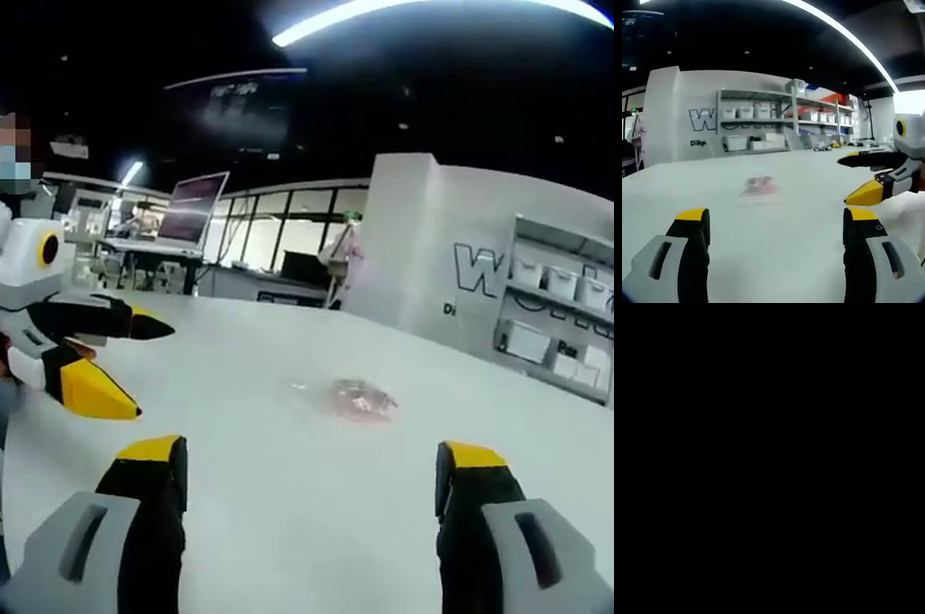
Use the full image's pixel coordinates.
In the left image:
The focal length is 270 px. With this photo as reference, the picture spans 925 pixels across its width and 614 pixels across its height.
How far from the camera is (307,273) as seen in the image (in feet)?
10.356

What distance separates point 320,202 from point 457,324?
2683mm

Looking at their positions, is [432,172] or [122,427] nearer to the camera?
[122,427]

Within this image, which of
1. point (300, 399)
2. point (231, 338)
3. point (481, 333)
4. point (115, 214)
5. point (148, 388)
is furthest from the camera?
point (115, 214)

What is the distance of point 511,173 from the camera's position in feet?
6.916

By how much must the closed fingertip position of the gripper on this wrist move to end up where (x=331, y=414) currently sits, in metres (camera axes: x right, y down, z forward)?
(0.018, 0.057, 0.151)

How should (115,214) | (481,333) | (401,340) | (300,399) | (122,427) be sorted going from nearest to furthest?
(122,427), (300,399), (401,340), (481,333), (115,214)

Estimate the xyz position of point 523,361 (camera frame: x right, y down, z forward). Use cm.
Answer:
(199.1, 46.9, 184.3)

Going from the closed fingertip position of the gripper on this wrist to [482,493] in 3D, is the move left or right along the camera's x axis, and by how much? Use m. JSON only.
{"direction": "right", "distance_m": 0.047}

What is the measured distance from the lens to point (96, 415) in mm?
107

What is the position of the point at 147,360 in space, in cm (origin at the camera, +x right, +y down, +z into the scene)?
(-19.6, 6.4, 28.7)

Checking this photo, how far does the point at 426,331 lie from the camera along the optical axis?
2.566 meters

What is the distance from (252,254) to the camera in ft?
15.093

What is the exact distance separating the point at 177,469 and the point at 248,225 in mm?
5038

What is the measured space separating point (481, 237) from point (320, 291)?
6.006ft

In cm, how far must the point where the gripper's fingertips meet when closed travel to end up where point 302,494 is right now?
7.0

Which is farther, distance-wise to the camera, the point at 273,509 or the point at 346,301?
the point at 346,301

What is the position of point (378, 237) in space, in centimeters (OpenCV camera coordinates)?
(81.4, -80.3, 295.2)

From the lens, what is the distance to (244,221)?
15.906ft

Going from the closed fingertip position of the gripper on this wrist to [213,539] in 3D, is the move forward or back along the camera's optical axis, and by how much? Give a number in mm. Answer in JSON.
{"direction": "back", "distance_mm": 31}

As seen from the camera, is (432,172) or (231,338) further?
(432,172)

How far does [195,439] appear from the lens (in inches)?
7.03

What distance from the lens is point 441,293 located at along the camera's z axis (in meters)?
2.521

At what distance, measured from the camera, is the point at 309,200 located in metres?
4.055

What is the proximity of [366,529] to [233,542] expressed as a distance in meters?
0.081

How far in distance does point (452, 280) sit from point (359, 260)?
42.39 inches

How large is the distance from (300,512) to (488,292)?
277.3cm
